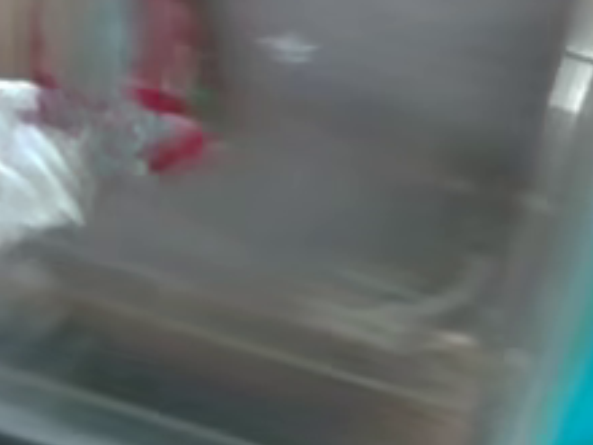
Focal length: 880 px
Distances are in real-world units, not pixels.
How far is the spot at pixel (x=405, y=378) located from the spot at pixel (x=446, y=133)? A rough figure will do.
3 inches

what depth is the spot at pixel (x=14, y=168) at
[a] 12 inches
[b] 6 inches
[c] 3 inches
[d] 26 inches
a

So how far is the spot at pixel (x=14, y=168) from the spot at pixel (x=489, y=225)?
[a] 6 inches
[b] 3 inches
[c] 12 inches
a

